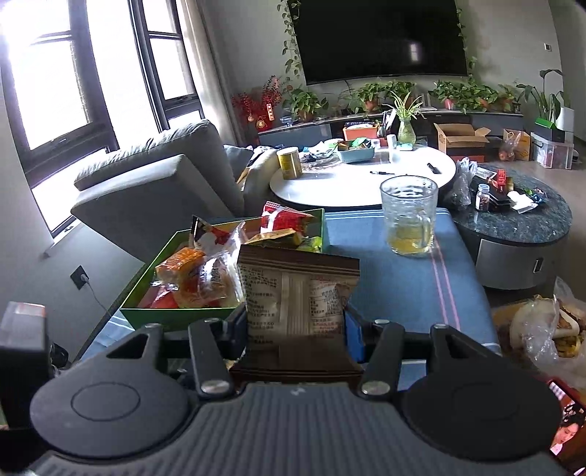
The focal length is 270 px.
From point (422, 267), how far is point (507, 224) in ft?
1.879

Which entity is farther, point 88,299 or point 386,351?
point 88,299

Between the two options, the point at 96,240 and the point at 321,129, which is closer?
the point at 96,240

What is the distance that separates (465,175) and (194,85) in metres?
2.306

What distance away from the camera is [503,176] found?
77.7 centimetres

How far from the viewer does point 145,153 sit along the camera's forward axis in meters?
0.667

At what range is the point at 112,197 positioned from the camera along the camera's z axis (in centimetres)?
66.1

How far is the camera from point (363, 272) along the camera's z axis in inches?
14.98

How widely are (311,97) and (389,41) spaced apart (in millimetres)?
943

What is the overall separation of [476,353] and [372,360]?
34mm

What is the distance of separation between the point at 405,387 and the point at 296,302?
181 millimetres

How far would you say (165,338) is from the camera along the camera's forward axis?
0.083 m

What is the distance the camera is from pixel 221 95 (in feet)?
7.039

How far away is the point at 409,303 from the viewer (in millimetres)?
310

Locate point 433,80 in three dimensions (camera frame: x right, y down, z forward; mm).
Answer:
(1287, -1533, 1986)

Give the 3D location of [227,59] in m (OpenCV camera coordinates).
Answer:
(-0.670, -1.802, 2.165)

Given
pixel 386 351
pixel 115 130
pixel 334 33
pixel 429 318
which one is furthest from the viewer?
pixel 334 33

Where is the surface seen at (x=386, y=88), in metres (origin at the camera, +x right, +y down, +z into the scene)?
(0.803, -1.375, 2.033)

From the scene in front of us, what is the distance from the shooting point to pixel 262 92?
7.610 feet

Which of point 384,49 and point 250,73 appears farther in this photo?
point 250,73

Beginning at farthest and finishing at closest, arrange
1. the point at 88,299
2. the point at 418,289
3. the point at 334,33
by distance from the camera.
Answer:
the point at 334,33, the point at 88,299, the point at 418,289

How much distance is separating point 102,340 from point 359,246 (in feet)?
1.529

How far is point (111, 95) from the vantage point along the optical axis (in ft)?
4.104
